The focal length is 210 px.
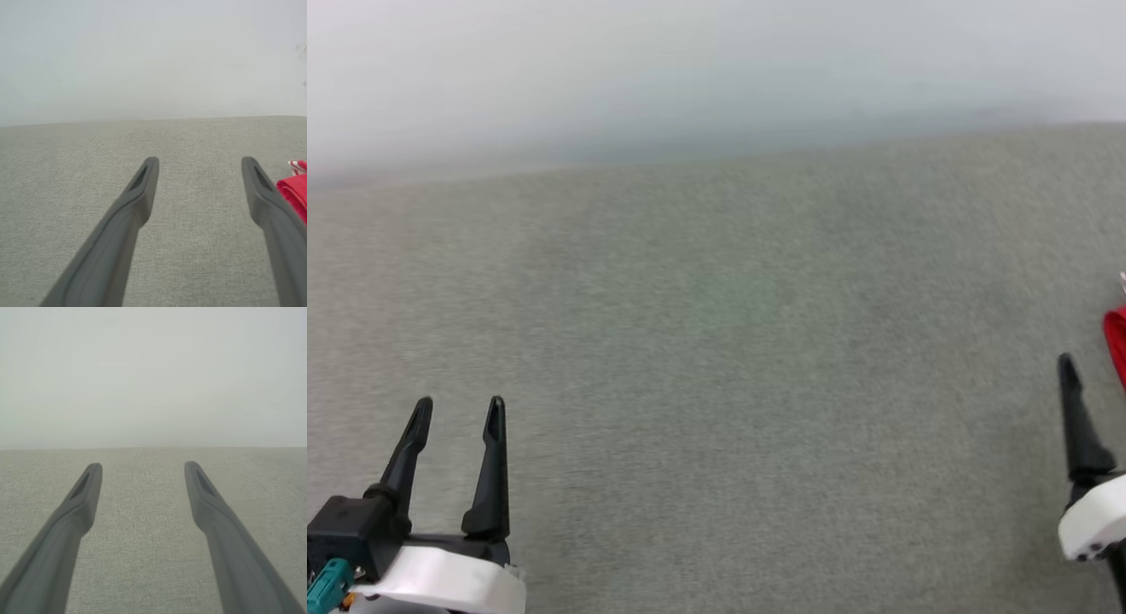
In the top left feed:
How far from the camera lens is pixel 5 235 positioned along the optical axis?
263 mm

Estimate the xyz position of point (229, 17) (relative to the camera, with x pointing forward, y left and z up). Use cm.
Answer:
(46.7, -18.0, 32.8)

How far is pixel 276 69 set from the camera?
506 mm

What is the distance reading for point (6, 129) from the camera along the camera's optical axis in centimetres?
51.9

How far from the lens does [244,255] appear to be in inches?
7.60

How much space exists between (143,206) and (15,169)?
34.9cm

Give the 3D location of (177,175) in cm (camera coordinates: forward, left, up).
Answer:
(30.0, -3.4, -3.1)

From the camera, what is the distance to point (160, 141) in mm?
385

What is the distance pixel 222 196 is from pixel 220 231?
0.049 metres

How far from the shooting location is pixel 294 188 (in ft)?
0.675

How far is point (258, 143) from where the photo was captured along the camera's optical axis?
0.338 metres

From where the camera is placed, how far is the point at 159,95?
612 mm

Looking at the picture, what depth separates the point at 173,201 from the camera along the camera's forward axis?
0.261m

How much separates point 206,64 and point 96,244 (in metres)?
0.562

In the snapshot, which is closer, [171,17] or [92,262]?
[92,262]

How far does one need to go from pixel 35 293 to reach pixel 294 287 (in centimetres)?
23.1

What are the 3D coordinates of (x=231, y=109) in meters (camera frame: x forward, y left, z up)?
(0.594, -0.231, 0.133)

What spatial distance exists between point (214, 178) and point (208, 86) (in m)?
0.370

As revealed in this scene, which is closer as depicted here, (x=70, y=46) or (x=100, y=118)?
(x=70, y=46)

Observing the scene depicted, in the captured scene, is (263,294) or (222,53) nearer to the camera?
(263,294)

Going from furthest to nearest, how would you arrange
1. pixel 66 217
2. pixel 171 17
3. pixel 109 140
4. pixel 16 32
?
1. pixel 16 32
2. pixel 171 17
3. pixel 109 140
4. pixel 66 217

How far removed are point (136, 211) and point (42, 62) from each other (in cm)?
66.4

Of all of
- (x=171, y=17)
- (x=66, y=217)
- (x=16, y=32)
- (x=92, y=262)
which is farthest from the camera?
(x=16, y=32)
